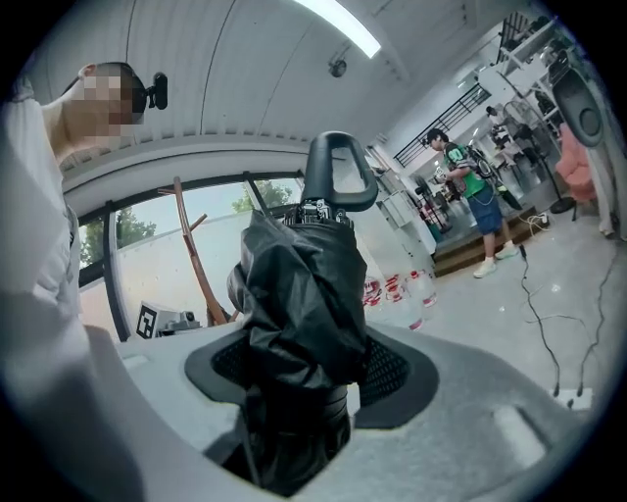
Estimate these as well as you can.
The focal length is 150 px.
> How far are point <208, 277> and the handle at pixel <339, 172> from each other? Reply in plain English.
Roughly 2.42m in a straight line.
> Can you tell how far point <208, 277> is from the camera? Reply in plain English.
About 1.14m.
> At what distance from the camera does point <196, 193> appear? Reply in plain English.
Close to 1.38m.
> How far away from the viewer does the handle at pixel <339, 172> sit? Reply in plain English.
2.35m, roughly.
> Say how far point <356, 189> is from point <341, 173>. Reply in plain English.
Looks like 0.96m.
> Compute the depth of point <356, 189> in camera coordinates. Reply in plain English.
About 1.64m.
